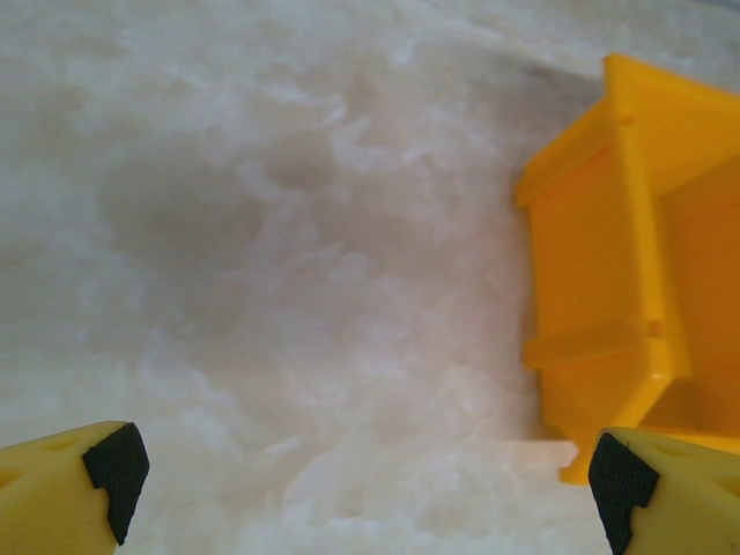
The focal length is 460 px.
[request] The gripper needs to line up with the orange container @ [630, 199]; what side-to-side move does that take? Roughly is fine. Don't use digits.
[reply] right one hundred one millimetres
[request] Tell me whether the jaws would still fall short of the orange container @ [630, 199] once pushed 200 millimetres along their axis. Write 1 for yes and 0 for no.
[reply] 0
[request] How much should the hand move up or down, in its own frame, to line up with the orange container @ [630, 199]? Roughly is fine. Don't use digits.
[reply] up twenty-four millimetres
